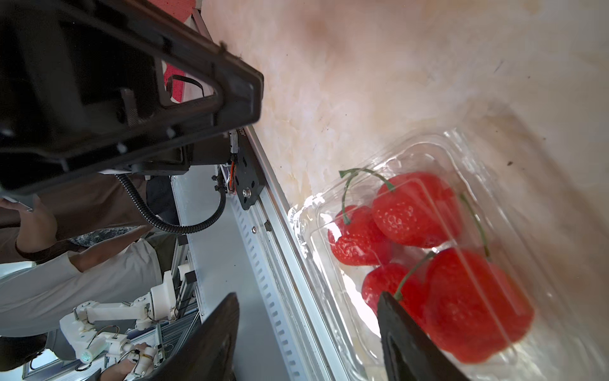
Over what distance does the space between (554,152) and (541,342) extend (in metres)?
0.079

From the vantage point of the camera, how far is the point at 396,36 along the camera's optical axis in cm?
13.2

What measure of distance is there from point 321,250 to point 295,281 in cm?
5.9

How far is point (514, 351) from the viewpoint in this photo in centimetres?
10.3

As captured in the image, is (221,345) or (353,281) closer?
(221,345)

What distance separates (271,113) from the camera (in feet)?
0.789

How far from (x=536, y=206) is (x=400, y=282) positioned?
68mm

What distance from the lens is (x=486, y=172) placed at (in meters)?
0.105

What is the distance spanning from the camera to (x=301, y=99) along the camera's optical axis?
201 millimetres

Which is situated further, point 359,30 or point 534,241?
point 359,30

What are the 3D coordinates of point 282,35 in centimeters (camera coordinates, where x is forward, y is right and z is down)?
(21.6, -2.2, -14.4)

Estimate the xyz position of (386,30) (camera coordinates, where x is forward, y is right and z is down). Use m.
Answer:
(0.137, 0.053, -0.094)

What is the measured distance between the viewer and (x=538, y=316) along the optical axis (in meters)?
0.096

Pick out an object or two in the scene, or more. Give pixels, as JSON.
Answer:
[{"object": "clear clamshell container", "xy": [461, 263]}]

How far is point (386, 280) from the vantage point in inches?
4.76

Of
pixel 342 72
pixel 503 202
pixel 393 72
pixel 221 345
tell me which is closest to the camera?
pixel 221 345

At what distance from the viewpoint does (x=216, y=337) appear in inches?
3.03

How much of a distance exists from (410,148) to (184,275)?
2.219 ft
